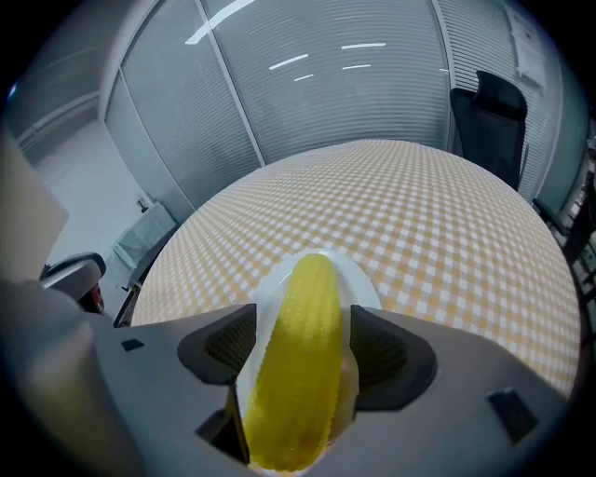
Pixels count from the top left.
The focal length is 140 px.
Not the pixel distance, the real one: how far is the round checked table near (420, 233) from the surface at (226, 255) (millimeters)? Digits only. 283
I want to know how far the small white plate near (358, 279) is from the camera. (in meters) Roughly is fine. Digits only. 0.12
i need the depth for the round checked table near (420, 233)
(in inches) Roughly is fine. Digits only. 6
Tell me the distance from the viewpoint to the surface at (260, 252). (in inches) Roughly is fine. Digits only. 8
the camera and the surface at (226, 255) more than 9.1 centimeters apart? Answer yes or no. yes
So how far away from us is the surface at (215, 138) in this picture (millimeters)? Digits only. 736
